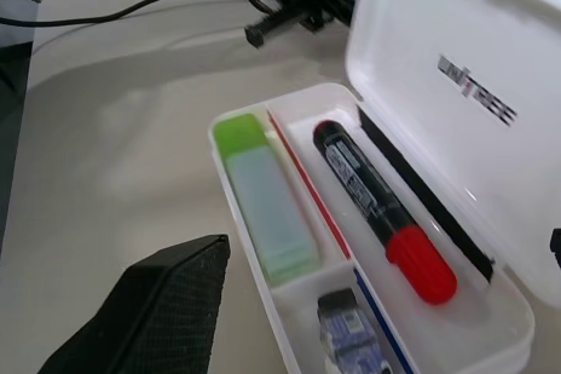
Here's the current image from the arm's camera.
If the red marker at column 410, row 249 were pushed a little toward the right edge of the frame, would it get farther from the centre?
yes
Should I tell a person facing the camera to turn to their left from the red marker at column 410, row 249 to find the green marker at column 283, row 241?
no
